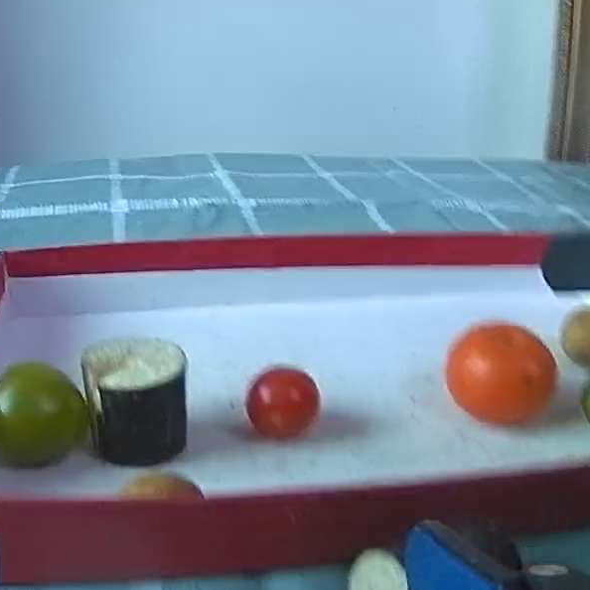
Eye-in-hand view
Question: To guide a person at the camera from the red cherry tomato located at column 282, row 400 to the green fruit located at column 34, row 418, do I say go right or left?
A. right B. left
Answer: B.

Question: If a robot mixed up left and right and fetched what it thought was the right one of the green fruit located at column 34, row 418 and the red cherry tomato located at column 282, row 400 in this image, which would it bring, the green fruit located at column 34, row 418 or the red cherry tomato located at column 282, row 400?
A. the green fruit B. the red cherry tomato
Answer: A.

